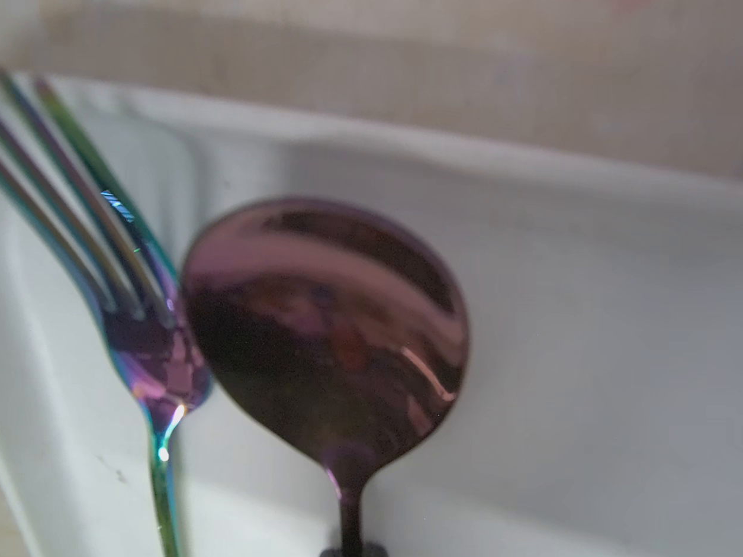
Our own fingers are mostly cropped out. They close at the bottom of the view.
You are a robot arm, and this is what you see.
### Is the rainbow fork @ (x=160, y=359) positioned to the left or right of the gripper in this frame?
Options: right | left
left

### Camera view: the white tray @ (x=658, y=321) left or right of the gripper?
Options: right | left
right

